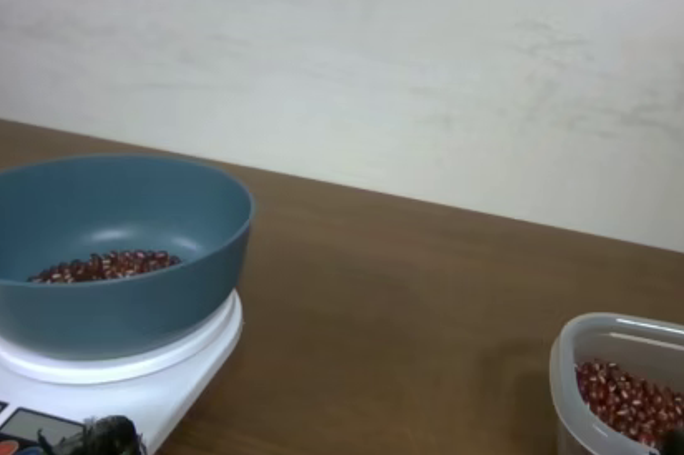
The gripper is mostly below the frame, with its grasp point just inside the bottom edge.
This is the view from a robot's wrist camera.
**In which direction and by how much should the end effector translate sideways to align with the bowl @ x=52, y=211? (in inches) Answer in JSON. Count left as positive.**
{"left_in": 9.4}

**Please tell me the depth of the bowl @ x=52, y=211 as seen from the camera. (in inches) Answer in JSON.**
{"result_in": 14.2}

